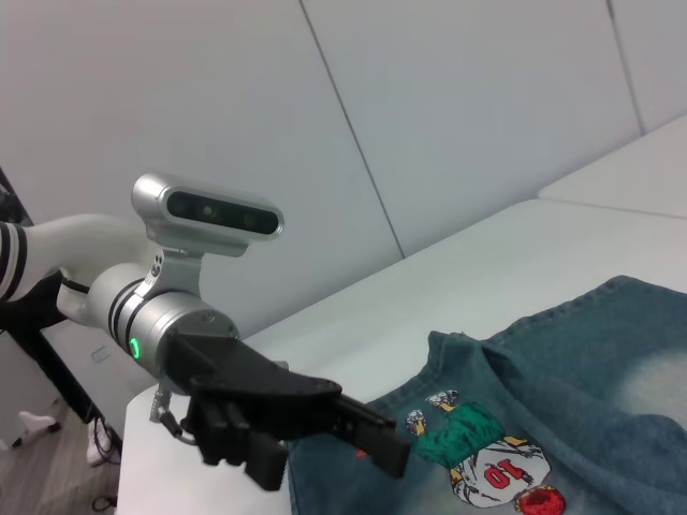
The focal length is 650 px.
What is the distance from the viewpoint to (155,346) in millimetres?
419

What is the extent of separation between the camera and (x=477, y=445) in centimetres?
44.2

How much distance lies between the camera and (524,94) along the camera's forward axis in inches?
34.51

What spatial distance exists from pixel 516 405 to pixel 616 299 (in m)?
0.170

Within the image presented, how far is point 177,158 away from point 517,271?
42.2cm

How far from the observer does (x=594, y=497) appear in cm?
35.9

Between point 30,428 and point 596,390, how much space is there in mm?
2315

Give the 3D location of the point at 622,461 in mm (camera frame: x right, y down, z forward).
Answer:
(142, 106, 343)

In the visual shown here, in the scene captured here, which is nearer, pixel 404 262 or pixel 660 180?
pixel 660 180

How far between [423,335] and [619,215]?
0.863 ft

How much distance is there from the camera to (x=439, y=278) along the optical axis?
753mm

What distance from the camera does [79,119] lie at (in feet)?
2.471

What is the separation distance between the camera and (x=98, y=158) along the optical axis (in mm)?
768

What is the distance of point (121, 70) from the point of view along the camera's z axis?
0.753 m

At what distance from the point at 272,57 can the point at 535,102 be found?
35.7cm

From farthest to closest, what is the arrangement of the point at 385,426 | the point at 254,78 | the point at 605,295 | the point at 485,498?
1. the point at 254,78
2. the point at 605,295
3. the point at 485,498
4. the point at 385,426

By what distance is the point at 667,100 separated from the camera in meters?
0.928

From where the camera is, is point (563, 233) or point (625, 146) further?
point (625, 146)

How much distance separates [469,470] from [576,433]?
7.7 centimetres

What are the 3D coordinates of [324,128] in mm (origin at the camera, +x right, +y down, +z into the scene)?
(-32, -167, 827)

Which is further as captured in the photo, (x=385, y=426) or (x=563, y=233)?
(x=563, y=233)

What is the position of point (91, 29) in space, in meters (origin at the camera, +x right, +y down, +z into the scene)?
(-0.289, -0.258, 0.736)

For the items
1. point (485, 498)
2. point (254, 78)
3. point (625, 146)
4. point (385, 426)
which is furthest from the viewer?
point (625, 146)
